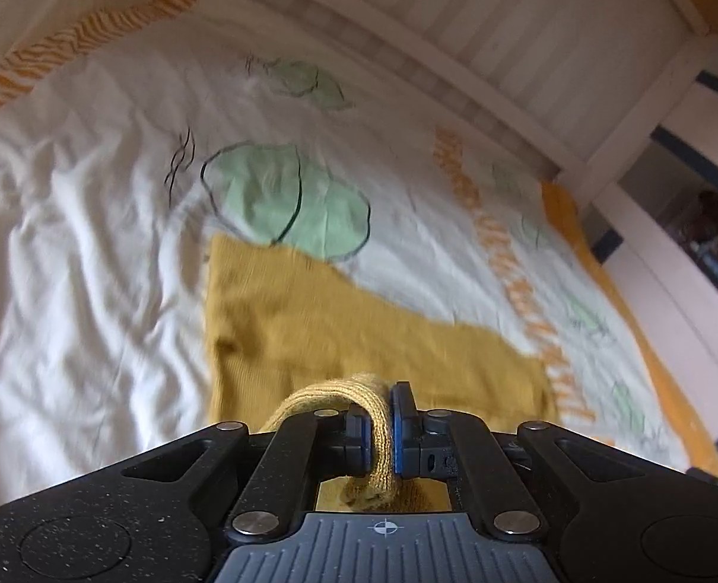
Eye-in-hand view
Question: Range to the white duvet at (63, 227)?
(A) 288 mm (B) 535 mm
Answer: (A) 288 mm

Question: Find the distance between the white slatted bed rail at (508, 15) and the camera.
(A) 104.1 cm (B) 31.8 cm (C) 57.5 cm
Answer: (A) 104.1 cm

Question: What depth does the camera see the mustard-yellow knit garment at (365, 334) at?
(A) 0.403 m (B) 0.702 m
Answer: (A) 0.403 m

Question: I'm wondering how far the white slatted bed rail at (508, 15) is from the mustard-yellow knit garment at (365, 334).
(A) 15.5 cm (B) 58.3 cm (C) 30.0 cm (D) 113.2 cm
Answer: (D) 113.2 cm

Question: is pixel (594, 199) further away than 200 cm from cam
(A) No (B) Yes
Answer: (A) No

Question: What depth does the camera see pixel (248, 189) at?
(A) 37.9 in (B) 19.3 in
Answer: (B) 19.3 in

